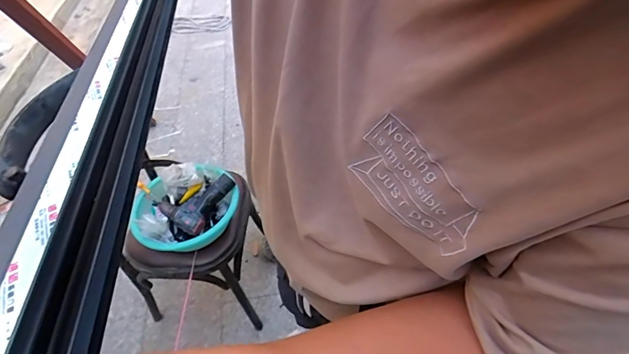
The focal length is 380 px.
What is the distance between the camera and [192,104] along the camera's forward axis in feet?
7.532

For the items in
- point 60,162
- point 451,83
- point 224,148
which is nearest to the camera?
point 451,83

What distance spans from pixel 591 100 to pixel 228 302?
1.456m

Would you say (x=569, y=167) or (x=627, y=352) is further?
(x=627, y=352)

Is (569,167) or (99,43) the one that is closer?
(569,167)

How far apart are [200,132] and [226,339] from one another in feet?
3.795

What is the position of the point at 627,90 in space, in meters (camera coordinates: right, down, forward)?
(0.125, -0.034, 0.152)

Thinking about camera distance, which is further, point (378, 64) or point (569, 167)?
point (378, 64)

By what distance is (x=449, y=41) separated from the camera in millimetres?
188

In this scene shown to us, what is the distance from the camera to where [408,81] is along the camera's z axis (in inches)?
8.22

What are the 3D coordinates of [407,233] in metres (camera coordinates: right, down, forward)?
(0.063, 0.038, 0.259)

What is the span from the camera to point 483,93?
18.5 cm

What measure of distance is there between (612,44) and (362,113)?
12.7 centimetres

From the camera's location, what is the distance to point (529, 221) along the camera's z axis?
19.2cm

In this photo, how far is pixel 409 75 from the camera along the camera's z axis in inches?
8.18

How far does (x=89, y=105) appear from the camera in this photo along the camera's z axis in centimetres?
45.4

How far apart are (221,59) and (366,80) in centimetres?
264.6

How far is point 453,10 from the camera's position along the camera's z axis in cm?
18.3

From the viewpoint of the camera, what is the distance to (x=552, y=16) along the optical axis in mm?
156

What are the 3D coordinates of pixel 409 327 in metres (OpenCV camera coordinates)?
(0.074, 0.117, 0.298)

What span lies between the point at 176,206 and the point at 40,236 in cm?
78.8

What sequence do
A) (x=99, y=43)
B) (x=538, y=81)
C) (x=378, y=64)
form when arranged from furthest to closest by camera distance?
(x=99, y=43)
(x=378, y=64)
(x=538, y=81)

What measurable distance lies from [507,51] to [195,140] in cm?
203.2
